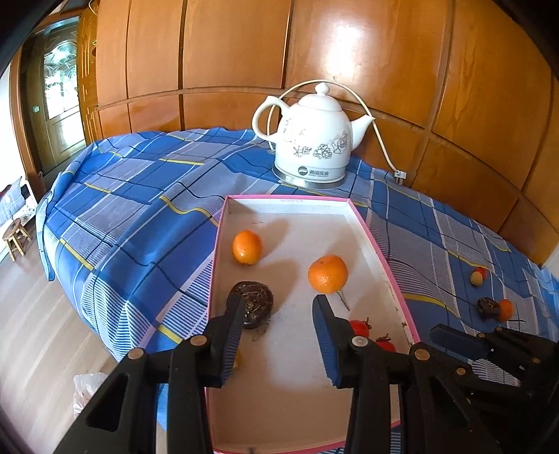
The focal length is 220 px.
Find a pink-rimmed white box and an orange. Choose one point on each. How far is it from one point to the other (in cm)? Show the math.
Pink-rimmed white box: at (278, 402), depth ≈ 13.9 cm
Orange: at (327, 275), depth ≈ 20.1 cm
Offset in the image plane ≈ 10.9 cm
Depth offset = 20.1 - 13.9 = 6.2 cm
Straight-line distance = √(offset in the image plane² + depth offset²) = √(10.9² + 6.2²) = 12.5 cm
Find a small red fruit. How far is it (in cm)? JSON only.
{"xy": [362, 327], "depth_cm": 17.0}
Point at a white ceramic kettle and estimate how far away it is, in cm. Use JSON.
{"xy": [315, 139], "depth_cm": 32.6}
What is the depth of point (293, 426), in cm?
12.4
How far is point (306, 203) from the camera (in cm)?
31.1
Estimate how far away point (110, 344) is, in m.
0.163
